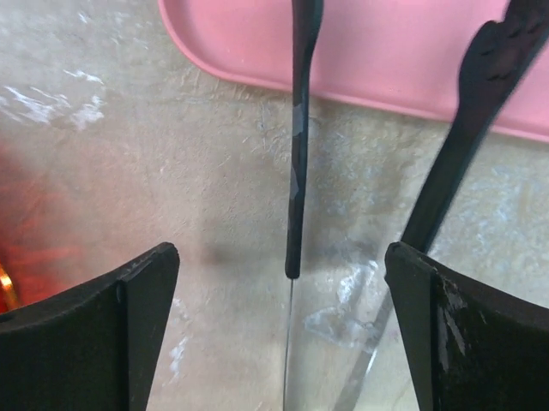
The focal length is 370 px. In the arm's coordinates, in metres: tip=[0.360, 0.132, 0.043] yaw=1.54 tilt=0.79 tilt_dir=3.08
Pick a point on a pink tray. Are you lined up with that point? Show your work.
Pink tray: pixel (393, 42)
Spot straight below the gripper: (280, 237)
Gap right in the image ≈ 0.048 m
Gap up in the image ≈ 0.088 m
Image right, in the arm's axes = (cos(yaw), sin(yaw)) = (cos(1.54), sin(1.54)) = (0.031, 1.000)
Image up, in the arm's axes = (-sin(yaw), cos(yaw)) = (-1.000, 0.031)
Move = gap right · image right + gap up · image up = 0.048 · (0.031, 1.000) + 0.088 · (-1.000, 0.031) = (-0.087, 0.051) m
New position = tip + move = (0.360, 0.132) + (-0.087, 0.051) = (0.273, 0.183) m
Distance to move = √((-0.087)² + 0.051²) = 0.101 m
Lined up (within 0.02 m)? 0.101 ≥ 0.02, so no
